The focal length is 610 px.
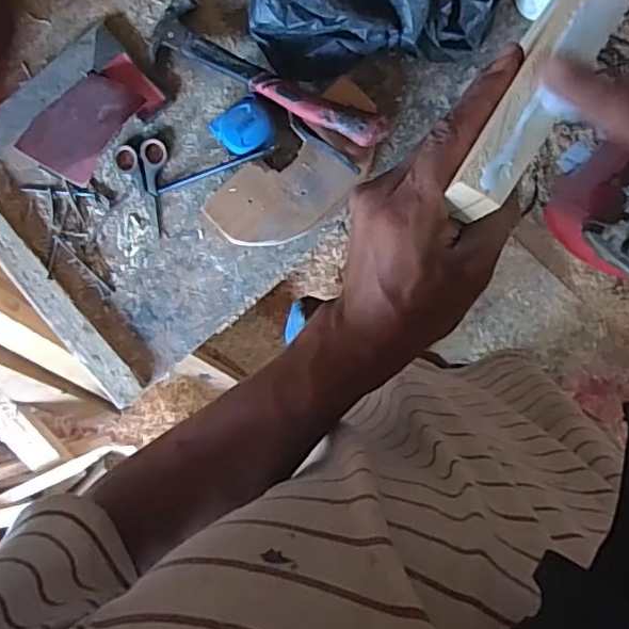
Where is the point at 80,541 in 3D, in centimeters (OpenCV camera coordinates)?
(-11.4, 10.8, 30.8)

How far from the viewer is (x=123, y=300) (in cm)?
67.0

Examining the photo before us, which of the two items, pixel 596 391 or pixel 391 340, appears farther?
pixel 596 391

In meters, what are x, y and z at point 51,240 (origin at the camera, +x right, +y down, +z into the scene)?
(-0.290, -0.084, 0.661)

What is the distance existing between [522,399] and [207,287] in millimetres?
342

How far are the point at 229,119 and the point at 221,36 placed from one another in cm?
11.2

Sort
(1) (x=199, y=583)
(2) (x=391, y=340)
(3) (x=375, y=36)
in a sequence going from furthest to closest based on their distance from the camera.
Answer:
1. (3) (x=375, y=36)
2. (2) (x=391, y=340)
3. (1) (x=199, y=583)

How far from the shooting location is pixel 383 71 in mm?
653

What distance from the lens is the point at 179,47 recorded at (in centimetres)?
63.7

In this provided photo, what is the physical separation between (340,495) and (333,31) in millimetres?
513

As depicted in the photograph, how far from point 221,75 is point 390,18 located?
19.6 cm

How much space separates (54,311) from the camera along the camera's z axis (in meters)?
0.652

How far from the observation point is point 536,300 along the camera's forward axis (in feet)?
4.800

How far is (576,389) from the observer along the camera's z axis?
146.0 cm

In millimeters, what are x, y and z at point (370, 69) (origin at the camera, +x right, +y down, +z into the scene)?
(62, -275, 654)

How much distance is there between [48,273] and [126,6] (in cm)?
31.3

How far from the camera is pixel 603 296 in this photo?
146.6cm

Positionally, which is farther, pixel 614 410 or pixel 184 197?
pixel 614 410

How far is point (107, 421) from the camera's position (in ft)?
4.207

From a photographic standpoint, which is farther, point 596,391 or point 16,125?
point 596,391

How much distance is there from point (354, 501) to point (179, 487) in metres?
0.152

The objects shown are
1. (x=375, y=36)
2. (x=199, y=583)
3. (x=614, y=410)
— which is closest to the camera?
(x=199, y=583)

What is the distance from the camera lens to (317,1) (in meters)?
0.571
